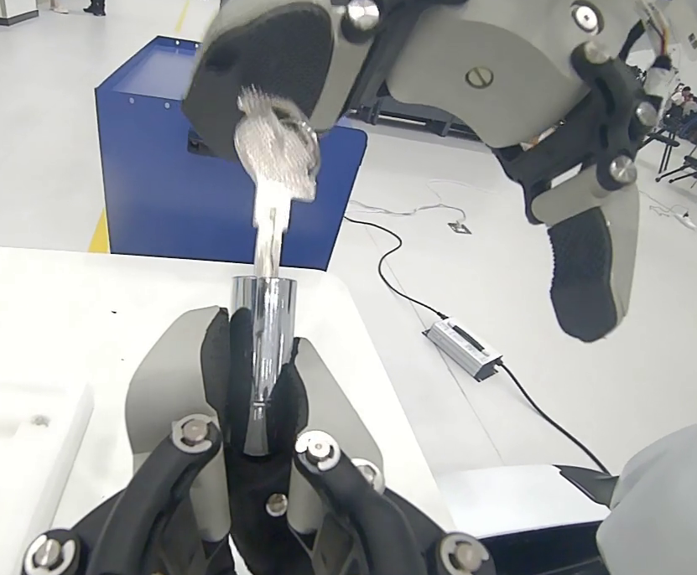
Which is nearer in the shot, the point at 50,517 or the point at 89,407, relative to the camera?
the point at 50,517

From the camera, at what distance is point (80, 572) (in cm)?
5.5

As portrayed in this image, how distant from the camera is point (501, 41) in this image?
13.5cm

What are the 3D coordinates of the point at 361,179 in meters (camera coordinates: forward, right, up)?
(3.126, 0.086, 0.772)

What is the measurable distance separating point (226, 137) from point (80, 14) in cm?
732.0

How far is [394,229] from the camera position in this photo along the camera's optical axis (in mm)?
2579

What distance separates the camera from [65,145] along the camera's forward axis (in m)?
2.282

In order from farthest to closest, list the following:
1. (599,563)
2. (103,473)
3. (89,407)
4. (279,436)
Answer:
(599,563), (89,407), (103,473), (279,436)

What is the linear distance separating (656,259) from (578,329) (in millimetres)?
3787

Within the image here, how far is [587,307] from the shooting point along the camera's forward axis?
13.9cm

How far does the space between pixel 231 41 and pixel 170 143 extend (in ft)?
1.888

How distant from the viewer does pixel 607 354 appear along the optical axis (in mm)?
2057

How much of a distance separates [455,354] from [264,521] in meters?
1.642

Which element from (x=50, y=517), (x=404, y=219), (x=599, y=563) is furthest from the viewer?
(x=404, y=219)

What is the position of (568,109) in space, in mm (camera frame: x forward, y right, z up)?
(144, 66, 54)

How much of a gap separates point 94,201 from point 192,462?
222.3cm

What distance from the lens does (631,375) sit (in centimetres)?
197.6

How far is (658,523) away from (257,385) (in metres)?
0.456

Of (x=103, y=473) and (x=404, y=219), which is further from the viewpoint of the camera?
(x=404, y=219)

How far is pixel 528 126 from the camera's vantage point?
6.03 inches

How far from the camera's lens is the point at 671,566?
14.07 inches

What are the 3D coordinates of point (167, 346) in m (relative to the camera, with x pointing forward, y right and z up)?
(0.094, -0.045, -0.014)

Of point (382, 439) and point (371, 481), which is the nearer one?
point (371, 481)
